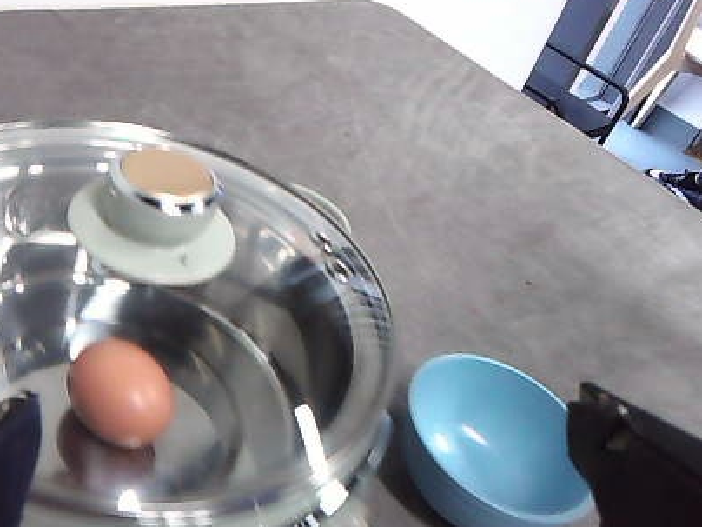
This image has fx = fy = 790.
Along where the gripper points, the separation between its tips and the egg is 20.5 cm.
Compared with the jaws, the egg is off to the left.
